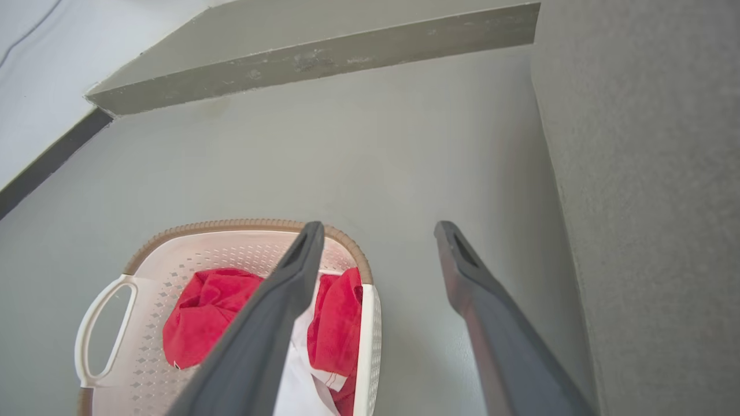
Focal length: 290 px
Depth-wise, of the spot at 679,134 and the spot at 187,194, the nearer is the spot at 679,134.
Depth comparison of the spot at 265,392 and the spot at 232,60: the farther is the spot at 232,60.
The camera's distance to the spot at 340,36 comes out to 0.50 m.
